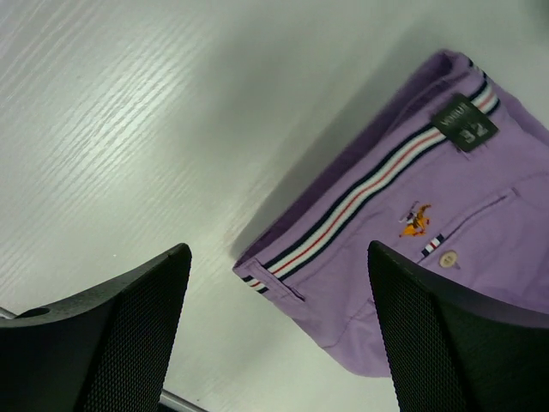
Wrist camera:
The horizontal offset in the image from the tool tip to the striped waistband seen at (360, 202) is 2 in to the right.
